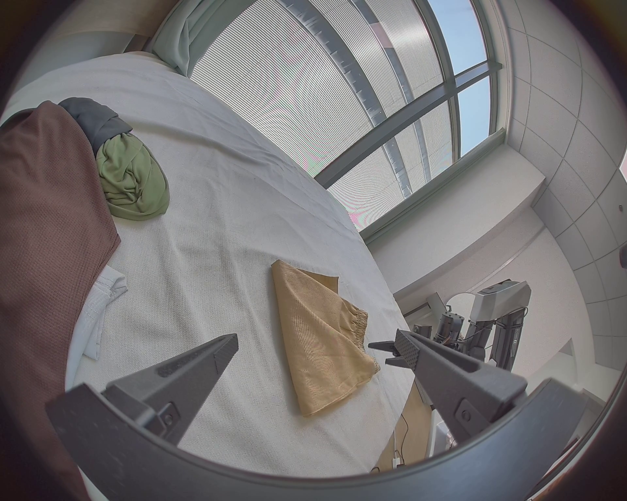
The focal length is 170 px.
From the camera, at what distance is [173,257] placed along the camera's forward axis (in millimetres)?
171

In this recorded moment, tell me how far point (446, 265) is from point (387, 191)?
3.846ft

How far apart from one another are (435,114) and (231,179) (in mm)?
1927

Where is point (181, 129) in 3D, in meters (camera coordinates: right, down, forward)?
(-0.296, -0.273, 0.265)

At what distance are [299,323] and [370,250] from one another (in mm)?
2072

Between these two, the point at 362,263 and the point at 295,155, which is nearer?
the point at 362,263

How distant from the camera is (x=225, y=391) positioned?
0.13 meters

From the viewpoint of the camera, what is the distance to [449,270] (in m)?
2.07

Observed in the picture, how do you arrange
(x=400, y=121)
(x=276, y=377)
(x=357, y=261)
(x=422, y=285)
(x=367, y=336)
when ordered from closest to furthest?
(x=276, y=377)
(x=367, y=336)
(x=357, y=261)
(x=400, y=121)
(x=422, y=285)

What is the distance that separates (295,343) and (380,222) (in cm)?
204.6

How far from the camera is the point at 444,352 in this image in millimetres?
55

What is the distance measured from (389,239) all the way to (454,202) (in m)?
0.96

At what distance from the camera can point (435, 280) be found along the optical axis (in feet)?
7.10

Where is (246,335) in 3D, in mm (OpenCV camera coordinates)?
(-87, 109, 195)

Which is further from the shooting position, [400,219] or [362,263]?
[400,219]

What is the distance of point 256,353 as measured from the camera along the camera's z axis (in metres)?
0.19

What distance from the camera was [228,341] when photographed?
3.04 inches

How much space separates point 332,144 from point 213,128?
3.523 ft

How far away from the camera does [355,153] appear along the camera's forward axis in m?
1.30

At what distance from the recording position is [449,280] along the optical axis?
205.4cm

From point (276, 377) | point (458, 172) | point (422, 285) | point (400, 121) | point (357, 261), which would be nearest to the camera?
point (276, 377)

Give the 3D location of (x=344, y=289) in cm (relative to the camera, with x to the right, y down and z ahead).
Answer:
(9.3, 11.6, 49.7)

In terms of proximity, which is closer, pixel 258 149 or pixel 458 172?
pixel 258 149
